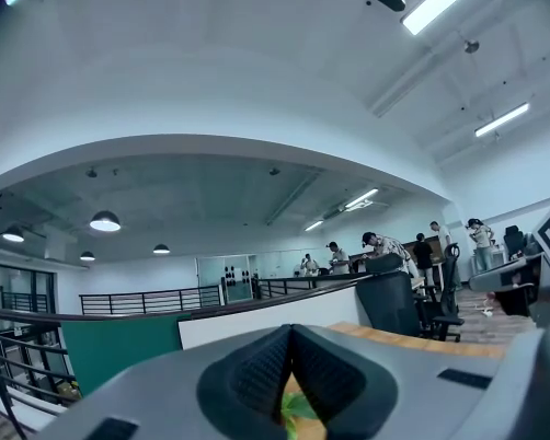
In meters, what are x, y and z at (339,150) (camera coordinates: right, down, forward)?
(0.624, -0.707, 1.538)

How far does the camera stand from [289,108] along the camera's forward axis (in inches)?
60.48

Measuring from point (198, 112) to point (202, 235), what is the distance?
462.2 centimetres

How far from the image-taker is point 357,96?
7.143 ft

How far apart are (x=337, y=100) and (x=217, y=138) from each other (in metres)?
1.863

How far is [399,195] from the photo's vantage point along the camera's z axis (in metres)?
4.153

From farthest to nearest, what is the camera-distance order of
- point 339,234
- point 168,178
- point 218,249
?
point 339,234, point 218,249, point 168,178

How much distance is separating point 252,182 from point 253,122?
2.881 m

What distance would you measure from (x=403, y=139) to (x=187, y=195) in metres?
4.970

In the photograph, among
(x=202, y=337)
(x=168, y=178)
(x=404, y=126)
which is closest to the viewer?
(x=202, y=337)

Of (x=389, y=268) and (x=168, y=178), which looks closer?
(x=389, y=268)

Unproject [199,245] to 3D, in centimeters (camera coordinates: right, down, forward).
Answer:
(-242.6, 78.7, 506.6)

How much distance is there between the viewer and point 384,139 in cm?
210.0

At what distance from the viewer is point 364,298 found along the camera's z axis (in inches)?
37.43

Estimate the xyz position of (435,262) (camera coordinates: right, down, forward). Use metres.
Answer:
(3.921, 0.915, 2.909)

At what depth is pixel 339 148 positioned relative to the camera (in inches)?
61.13

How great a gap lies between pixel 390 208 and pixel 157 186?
6320 mm

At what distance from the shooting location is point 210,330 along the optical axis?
65.6 centimetres

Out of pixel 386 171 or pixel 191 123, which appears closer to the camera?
pixel 191 123

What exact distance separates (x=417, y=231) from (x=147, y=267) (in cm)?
806.9

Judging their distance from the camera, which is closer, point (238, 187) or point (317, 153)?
point (317, 153)

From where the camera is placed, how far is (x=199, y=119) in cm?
112.9

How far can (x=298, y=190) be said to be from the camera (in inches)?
178.75
